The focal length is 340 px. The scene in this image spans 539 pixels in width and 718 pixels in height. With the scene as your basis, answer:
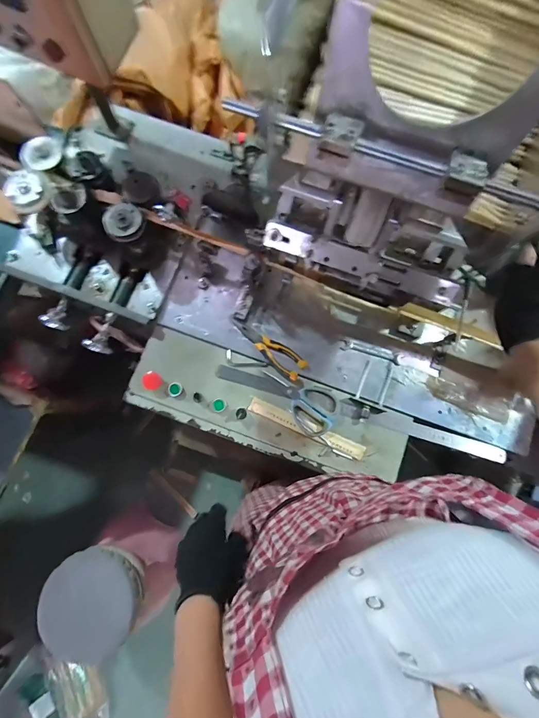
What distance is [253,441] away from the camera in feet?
2.291

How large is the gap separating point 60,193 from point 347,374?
0.650 meters

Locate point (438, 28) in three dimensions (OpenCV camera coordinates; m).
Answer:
(0.171, -0.334, 0.338)

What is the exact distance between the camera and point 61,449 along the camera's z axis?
3.806 feet

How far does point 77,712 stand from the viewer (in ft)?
3.399

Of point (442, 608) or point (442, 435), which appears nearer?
point (442, 608)

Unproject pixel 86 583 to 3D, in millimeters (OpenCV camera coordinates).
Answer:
(-522, 640, 957)

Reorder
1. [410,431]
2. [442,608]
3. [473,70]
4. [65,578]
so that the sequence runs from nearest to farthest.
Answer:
1. [442,608]
2. [473,70]
3. [410,431]
4. [65,578]

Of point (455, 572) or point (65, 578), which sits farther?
point (65, 578)

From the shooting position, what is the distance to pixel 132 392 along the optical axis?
71.1 cm

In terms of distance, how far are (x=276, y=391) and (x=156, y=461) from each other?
2.853 ft

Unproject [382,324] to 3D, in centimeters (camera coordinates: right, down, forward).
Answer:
(25.0, -7.7, 74.6)

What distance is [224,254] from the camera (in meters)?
0.780

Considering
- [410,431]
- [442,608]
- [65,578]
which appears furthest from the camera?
[65,578]

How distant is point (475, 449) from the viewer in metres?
0.694

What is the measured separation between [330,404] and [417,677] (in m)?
0.545

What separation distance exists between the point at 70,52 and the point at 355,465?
2.905 feet

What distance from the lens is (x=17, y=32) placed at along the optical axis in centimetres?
53.0

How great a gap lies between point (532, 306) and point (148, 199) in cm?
65.9

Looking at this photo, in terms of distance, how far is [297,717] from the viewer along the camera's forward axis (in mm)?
178

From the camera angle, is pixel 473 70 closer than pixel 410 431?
Yes

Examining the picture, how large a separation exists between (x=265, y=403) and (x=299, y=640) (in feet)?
1.661

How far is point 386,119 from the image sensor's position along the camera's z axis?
29.2 cm
